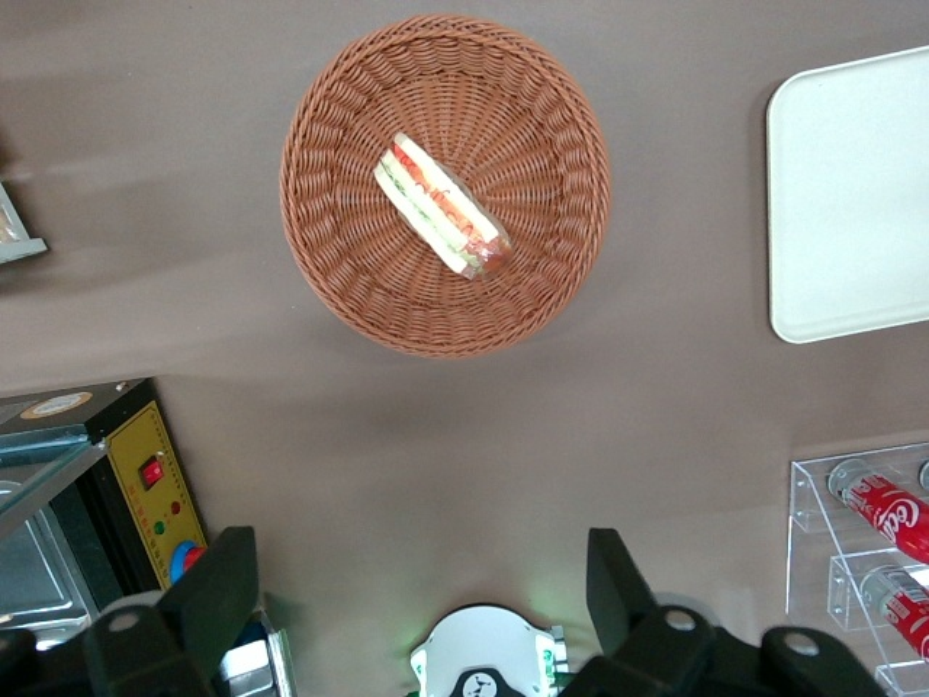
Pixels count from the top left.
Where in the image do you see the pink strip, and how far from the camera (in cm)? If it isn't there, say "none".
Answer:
none
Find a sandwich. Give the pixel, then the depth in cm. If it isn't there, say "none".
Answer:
[440, 206], 45.7 cm
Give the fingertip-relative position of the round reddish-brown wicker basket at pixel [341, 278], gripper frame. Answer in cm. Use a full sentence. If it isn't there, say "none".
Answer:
Seen from the gripper's frame, the fingertips reach the round reddish-brown wicker basket at pixel [341, 278] by moving 10.7 cm to the left, 6.3 cm up and 39.1 cm forward.
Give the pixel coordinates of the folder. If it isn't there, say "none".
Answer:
none
